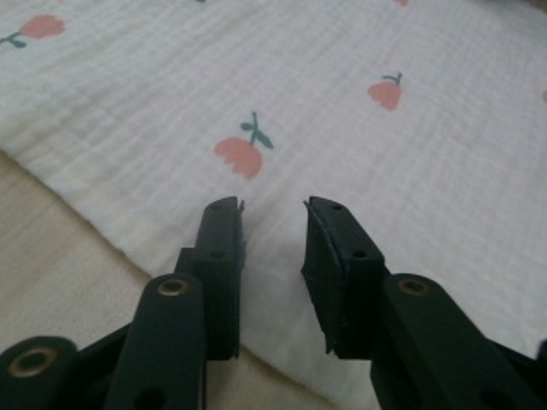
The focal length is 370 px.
In this image, the depth of pixel (106,185) is roughly twelve centimetres.
The range from the camera to pixel (488,28) is twenty-three centimetres.
Depth-wise, of pixel (146,303) and pixel (187,238), the nearer is pixel (146,303).
